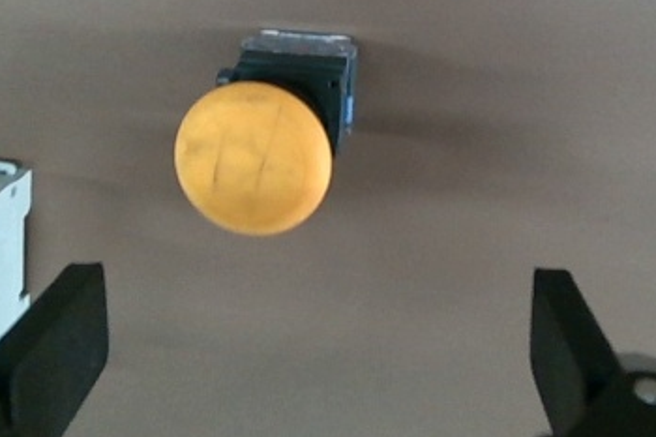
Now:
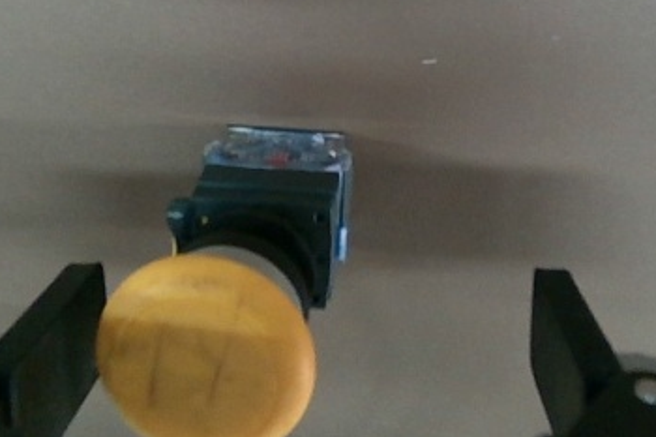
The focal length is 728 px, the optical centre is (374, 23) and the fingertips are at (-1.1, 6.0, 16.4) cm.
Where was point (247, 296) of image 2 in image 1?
[285, 107]
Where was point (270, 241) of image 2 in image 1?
[297, 89]
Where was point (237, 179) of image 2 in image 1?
[269, 58]
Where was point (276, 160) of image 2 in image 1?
[298, 49]
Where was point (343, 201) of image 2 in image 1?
[350, 78]
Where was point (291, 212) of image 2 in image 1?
[311, 78]
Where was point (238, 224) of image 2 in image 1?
[273, 79]
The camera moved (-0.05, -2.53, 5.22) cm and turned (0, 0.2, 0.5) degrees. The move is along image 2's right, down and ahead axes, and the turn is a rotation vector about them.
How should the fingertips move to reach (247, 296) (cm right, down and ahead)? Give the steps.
Same point in image 1: (285, 107)
Lens distortion: small
Corrected for the turn = (285, 107) rotated by (0, -0.2, -0.5) degrees = (283, 108)
Parallax in y = 108 - 296 = -188 px
Pixels from centre = 108 - 23 = 85 px
Depth = (focal length * move down - pixels from centre * move ahead) / parallax = (728 * (-2.53) - 85 * 5.22) / (-188) = (-1841.84 - 443.7) / (-188) = -2285.54 / (-188) = 12.2 cm
Right of the camera = (x - centre x) * depth / focal length = (247 - 374) * 12.2 / 728 = -2.1 cm
Down from the camera = (y - centre y) * depth / focal length = (296 - 23) * 12.2 / 728 = 4.6 cm
From the fingertips = (right, down, depth) - fingertips = (-2.1, 4.6, 12.2) - (-1.1, 6.0, 16.4) = (-1.0, -1.4, -4.2) cm
Between the fingers? no
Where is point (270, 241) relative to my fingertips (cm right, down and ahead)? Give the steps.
Same point in image 1: (297, 89)
Lens distortion: small
Corrected for the turn = (297, 89) rotated by (0, -0.2, -0.5) degrees = (295, 90)
Parallax in y = 90 - 241 = -151 px
Pixels from centre = 90 - 23 = 67 px
Depth = (focal length * move down - pixels from centre * move ahead) / parallax = (728 * (-2.53) - 67 * 5.22) / (-151) = (-1841.84 - 349.74) / (-151) = -2191.58 / (-151) = 14.5 cm
Right of the camera = (x - centre x) * depth / focal length = (270 - 374) * 14.5 / 728 = -2.1 cm
Down from the camera = (y - centre y) * depth / focal length = (241 - 23) * 14.5 / 728 = 4.3 cm
From the fingertips = (right, down, depth) - fingertips = (-2.1, 4.3, 14.5) - (-1.1, 6.0, 16.4) = (-1.0, -1.7, -1.9) cm
Between the fingers? no
